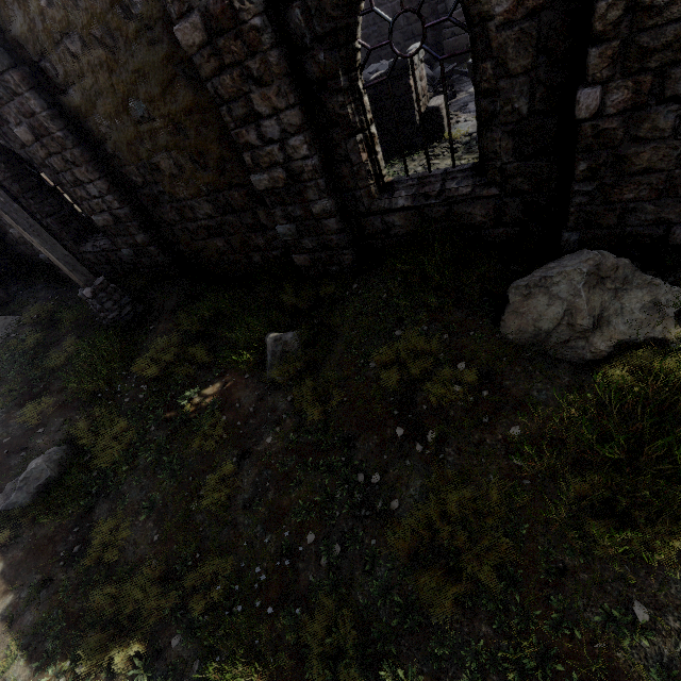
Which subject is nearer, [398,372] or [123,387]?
[398,372]

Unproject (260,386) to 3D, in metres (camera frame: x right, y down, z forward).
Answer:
(-1.45, 0.83, 6.14)

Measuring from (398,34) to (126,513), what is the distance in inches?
780

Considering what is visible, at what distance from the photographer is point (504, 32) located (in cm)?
360

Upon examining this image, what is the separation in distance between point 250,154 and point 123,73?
8.30ft

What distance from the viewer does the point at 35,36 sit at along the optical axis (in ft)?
18.7

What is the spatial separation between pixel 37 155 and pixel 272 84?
7109 mm

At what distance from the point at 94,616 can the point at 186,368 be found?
3867 mm

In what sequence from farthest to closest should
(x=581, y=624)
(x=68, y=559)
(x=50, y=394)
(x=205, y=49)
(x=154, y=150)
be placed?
(x=50, y=394)
(x=154, y=150)
(x=68, y=559)
(x=205, y=49)
(x=581, y=624)

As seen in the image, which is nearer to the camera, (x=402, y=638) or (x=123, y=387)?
(x=402, y=638)

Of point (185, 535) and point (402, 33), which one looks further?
point (402, 33)

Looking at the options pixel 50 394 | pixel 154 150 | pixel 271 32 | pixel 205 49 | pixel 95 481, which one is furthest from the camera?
pixel 50 394

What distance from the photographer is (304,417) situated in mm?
5328

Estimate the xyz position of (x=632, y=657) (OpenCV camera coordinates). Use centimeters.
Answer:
(206, 224, 241)

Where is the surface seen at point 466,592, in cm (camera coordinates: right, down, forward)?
(112, 223, 302)

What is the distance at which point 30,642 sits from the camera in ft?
14.2

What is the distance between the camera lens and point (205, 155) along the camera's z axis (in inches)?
247

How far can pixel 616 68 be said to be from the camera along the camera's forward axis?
327 cm

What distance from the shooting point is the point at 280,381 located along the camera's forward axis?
5.64 meters

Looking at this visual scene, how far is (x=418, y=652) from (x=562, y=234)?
5052 mm

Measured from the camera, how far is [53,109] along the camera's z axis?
6.62m

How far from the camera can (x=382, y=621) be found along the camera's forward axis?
10.7 feet

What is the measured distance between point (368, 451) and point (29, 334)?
34.7 feet
